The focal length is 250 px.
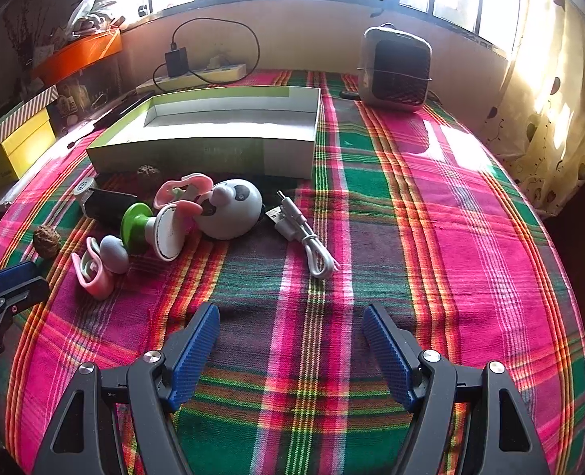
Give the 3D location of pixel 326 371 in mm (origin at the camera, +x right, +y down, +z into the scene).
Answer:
(16, 64, 104)

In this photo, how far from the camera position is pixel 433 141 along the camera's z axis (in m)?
0.266

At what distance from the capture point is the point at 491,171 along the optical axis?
239mm

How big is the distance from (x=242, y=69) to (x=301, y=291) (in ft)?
1.632

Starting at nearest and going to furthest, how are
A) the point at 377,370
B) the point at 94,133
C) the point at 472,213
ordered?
the point at 377,370 → the point at 472,213 → the point at 94,133

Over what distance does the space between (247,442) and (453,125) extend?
48.9 centimetres

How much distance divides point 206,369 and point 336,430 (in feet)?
0.225

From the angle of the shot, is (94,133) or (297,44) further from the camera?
(297,44)

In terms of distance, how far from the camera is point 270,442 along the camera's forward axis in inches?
3.16

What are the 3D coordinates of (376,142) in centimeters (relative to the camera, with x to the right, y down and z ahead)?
(9.2, -10.5, 24.7)

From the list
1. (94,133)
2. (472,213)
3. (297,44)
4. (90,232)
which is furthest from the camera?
(297,44)

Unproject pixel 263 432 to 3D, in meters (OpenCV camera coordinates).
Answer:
(-0.013, 0.086, 0.083)

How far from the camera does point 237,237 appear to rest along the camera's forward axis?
6.13 inches

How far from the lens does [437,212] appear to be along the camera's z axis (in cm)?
17.6

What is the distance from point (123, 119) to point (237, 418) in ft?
1.089

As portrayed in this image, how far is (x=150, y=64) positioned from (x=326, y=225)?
69.9cm

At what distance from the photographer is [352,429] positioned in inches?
3.31

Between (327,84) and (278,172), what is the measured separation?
337 mm

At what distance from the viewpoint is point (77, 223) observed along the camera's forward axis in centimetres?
16.4

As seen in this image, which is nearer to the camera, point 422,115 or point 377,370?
point 377,370

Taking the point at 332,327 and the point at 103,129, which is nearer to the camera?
the point at 332,327

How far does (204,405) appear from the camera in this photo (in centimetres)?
8.9

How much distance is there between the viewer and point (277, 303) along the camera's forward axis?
0.414 feet
